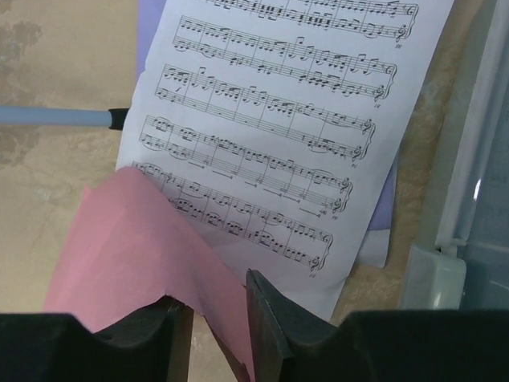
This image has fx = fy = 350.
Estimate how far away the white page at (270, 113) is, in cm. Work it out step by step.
Actual size ≈ 21.0 cm
Edges: (145, 66), (393, 159)
Size in pixels = √((393 − 145)² + (159 − 66)²) = 265 px
Distance from the camera = focal length × actual size / size in pixels = 350 × 21.0 / 265 = 27.7 cm
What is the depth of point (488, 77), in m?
0.137
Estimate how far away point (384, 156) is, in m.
0.248
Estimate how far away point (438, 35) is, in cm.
23.4
